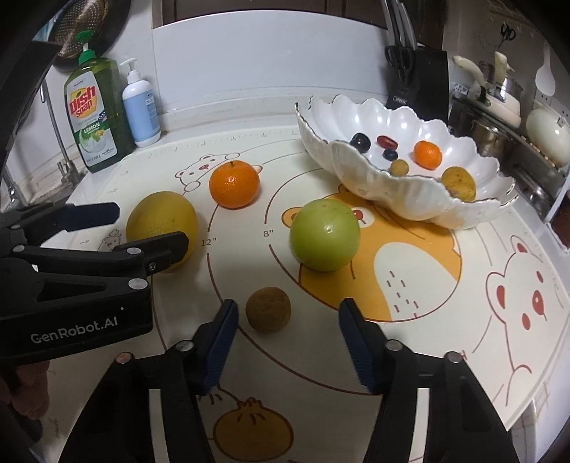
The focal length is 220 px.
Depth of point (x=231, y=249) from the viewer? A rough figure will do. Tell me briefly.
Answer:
The depth is 7 inches.
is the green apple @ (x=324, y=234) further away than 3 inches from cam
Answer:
Yes
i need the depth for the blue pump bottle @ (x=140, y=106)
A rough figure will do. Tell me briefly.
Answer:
Roughly 11 inches from the viewpoint.
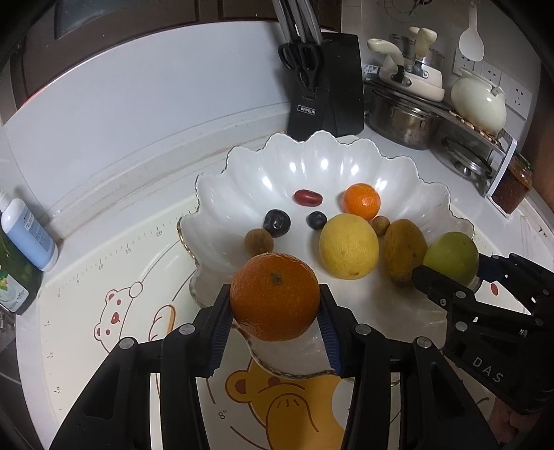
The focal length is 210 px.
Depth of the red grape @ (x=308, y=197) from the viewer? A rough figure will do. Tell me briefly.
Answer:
The depth is 10 inches.
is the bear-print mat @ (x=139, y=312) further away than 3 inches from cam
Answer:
Yes
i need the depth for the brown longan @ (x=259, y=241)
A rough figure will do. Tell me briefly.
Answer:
Roughly 8 inches from the viewpoint.
